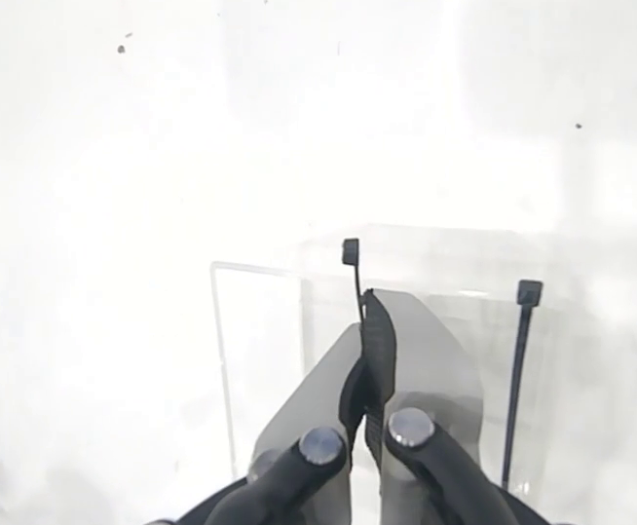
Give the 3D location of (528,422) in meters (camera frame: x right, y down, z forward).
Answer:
(0.070, 0.052, 0.128)

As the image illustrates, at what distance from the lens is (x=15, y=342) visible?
10.14 inches

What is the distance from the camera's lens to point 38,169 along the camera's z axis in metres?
0.214

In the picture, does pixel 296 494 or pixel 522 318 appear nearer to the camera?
pixel 296 494

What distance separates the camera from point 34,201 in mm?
220

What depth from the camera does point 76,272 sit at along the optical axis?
218mm

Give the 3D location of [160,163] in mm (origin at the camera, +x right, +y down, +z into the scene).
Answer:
(-55, -35, 180)

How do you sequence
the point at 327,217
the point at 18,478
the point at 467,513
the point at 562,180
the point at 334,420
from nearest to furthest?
the point at 467,513 < the point at 334,420 < the point at 562,180 < the point at 327,217 < the point at 18,478

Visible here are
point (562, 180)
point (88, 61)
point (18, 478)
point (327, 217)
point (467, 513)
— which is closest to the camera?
point (467, 513)

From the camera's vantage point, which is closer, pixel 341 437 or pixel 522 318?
pixel 341 437

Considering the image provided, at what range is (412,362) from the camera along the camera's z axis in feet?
0.308

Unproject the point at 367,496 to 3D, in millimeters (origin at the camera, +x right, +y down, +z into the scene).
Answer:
(22, 95, 162)

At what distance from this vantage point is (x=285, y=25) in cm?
14.5

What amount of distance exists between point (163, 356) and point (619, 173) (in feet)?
0.611

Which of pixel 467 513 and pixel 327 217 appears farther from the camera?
pixel 327 217

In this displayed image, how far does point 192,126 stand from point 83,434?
0.608 ft

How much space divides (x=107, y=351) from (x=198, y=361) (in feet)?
0.186

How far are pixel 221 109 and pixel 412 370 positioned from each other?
11.4cm

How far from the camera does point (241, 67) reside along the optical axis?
15.5cm

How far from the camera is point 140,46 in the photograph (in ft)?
0.567

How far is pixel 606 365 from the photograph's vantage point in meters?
0.115

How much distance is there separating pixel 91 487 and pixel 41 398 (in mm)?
59

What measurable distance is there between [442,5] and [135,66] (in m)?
0.109
